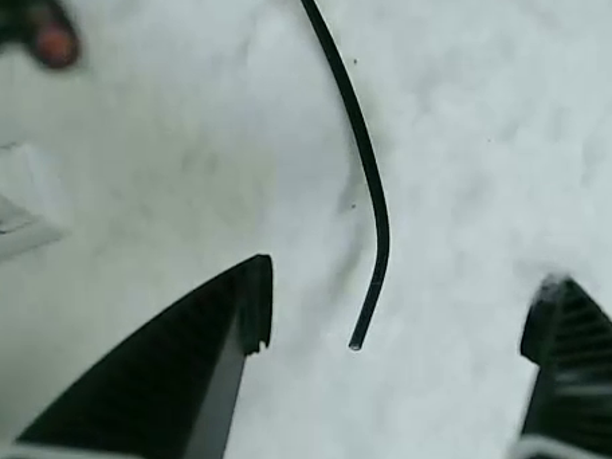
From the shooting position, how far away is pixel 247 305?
0.123 meters

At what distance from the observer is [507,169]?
0.669 ft

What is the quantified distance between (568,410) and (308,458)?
0.121 meters

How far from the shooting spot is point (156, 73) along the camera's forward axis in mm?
204

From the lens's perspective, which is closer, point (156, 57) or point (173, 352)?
point (173, 352)

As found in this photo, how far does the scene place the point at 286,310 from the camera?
19.8 centimetres

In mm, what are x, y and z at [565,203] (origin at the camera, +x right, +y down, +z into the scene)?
(88, -9, 203)

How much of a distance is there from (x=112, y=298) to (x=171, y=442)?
0.120 m

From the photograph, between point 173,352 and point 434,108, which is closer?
point 173,352

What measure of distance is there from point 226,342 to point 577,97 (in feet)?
0.525

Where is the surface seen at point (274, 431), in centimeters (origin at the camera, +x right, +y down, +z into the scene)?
(-1.0, 6.3, 19.4)

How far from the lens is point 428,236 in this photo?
0.660 ft

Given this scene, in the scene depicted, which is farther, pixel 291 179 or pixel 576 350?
pixel 291 179

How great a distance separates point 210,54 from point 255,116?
27 mm

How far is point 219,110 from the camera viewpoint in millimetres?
204

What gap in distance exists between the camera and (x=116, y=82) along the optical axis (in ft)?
0.669

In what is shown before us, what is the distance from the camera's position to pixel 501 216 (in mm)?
202

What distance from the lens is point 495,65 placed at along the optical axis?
0.207 metres

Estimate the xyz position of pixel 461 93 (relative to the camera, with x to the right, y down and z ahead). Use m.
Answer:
(0.054, -0.047, 0.206)

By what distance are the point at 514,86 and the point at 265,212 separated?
0.317 feet
